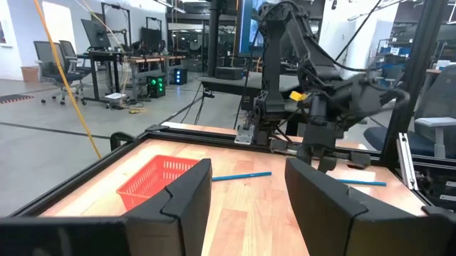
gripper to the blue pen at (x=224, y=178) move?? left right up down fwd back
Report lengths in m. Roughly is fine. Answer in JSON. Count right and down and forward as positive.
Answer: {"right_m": -0.02, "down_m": 0.23, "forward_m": 0.37}
